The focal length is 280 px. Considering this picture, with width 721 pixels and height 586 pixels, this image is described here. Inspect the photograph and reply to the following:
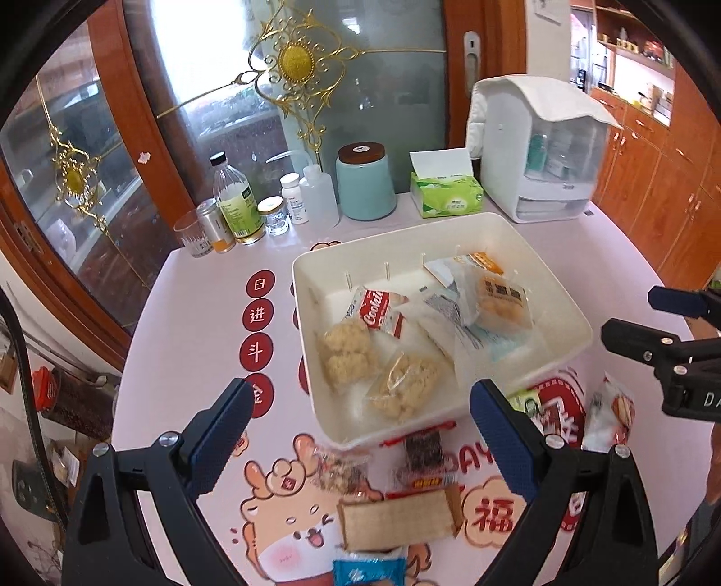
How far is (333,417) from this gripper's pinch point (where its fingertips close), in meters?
0.161

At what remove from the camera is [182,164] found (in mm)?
445

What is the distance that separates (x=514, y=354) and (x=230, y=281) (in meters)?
0.475

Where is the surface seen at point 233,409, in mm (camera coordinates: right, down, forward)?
(-45, 37, 87)

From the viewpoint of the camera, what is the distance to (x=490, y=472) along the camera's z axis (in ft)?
0.782

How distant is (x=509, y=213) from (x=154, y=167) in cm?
73.4

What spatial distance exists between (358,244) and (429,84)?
1.303 feet

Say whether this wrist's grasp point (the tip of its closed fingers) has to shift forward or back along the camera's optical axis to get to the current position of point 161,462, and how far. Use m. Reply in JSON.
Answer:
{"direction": "back", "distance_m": 0.078}

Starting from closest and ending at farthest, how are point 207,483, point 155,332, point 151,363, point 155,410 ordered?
point 207,483
point 155,410
point 151,363
point 155,332

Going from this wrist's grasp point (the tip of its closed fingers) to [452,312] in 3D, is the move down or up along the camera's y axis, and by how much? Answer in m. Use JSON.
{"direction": "up", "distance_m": 0.027}

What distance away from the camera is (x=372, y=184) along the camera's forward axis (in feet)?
1.511

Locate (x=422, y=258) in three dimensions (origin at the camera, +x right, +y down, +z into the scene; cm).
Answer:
(9.4, -7.0, 40.1)

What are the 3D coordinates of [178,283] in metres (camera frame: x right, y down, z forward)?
(-0.380, -0.047, 0.495)

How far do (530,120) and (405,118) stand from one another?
26.7 cm

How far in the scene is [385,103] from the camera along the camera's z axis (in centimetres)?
44.4

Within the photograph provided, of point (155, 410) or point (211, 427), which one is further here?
point (155, 410)

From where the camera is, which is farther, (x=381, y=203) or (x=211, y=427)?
(x=381, y=203)

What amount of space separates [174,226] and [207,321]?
25.4cm

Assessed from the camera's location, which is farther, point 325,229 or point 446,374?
point 325,229

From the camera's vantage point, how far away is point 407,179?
59.0 cm

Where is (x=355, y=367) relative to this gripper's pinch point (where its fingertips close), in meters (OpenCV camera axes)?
(-0.003, 0.035, 0.176)

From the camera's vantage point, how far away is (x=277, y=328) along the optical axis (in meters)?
0.393

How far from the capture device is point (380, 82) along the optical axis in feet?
1.330

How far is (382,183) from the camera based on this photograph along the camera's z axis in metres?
0.468

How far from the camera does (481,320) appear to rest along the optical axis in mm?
294

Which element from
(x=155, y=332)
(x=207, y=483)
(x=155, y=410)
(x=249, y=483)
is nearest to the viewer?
(x=207, y=483)

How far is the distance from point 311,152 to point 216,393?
0.478 meters
